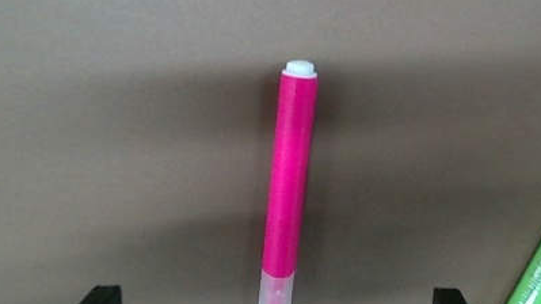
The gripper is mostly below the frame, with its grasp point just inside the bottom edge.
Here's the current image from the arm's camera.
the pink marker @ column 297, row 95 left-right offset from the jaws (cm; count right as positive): +0.4
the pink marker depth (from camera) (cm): 22.2
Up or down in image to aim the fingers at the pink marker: up
